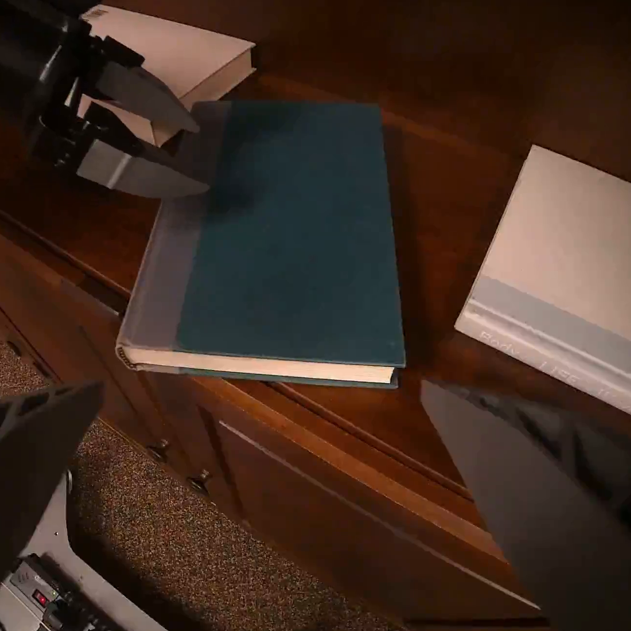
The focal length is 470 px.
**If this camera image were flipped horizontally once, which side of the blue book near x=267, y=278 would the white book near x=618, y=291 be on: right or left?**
Left.

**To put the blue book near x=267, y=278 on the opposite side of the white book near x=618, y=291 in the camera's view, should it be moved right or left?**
Right.

